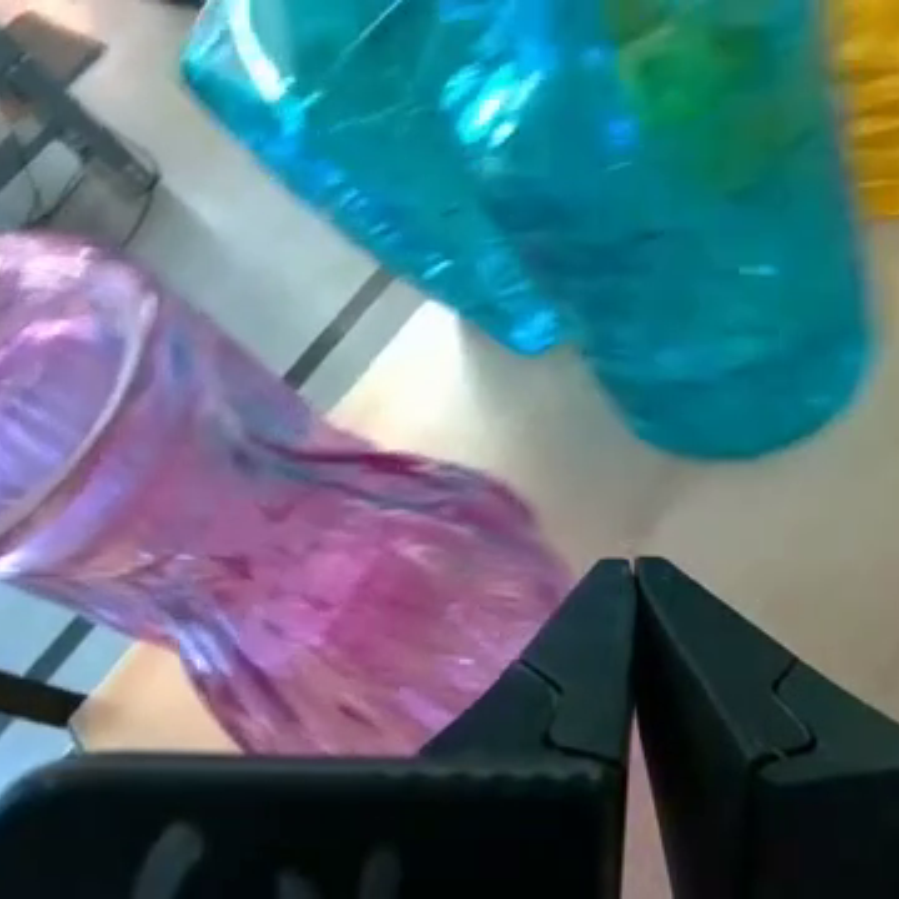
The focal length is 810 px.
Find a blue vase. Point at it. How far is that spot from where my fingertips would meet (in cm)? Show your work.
Where the fingertips would meet: at (640, 599), depth ≈ 11.0 cm
Blue vase: at (640, 113), depth ≈ 11.4 cm
Forward = object depth − fingertip depth = 11.4 − 11.0 = 0.4 cm
Right of the fingertips ≈ 0.1 cm
Down from the fingertips ≈ -6.8 cm
Distance = √(forward² + right² + down²) = √(0.4² + 0.1² + (-6.8)²) = 6.8 cm
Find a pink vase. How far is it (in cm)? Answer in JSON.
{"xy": [86, 458], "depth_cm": 11.3}
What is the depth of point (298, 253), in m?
2.012
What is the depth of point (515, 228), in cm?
12.9
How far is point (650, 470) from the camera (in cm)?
18.3
